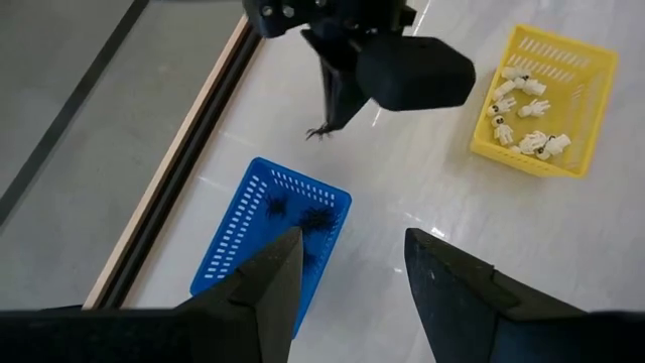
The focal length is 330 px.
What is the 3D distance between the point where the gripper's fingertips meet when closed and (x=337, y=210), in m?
0.258

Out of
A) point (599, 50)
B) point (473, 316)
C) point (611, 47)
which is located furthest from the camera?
point (611, 47)

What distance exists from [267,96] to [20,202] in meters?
1.480

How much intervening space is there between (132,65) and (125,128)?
0.996 ft

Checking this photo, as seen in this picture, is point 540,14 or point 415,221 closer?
point 415,221

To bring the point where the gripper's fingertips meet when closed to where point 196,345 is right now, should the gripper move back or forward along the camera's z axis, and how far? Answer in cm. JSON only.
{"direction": "back", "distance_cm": 7.3}

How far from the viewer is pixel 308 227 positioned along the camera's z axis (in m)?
0.375

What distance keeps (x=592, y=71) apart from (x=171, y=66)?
147.3cm

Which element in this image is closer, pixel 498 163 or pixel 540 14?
pixel 498 163

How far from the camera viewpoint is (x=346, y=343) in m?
0.351

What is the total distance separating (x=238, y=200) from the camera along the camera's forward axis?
338 mm

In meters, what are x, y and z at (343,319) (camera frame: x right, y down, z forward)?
(0.019, 0.147, 0.356)

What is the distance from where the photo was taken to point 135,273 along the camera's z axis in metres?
0.379

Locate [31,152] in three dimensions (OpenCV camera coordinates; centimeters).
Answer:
(-124.2, -13.6, 136.7)

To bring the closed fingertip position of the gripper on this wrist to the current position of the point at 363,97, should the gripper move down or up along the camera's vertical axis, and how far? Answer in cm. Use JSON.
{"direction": "up", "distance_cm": 8.8}

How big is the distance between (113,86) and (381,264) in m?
1.527

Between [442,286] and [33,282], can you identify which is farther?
[33,282]

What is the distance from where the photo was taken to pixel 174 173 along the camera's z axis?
1.292 feet

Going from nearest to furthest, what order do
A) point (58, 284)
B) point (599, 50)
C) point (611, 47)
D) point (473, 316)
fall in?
point (473, 316)
point (599, 50)
point (611, 47)
point (58, 284)

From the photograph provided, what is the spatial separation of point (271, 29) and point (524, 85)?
340 mm

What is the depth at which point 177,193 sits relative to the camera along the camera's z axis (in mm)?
398

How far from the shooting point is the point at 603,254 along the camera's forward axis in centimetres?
35.2

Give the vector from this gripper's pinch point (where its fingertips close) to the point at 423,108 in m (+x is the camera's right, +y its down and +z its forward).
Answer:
(0.043, -0.061, 0.067)

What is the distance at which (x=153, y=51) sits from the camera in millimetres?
1434

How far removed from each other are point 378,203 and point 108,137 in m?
1.385

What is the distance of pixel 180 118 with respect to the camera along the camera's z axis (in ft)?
4.378

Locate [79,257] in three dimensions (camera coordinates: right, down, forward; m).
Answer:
(-0.941, 0.277, 1.234)
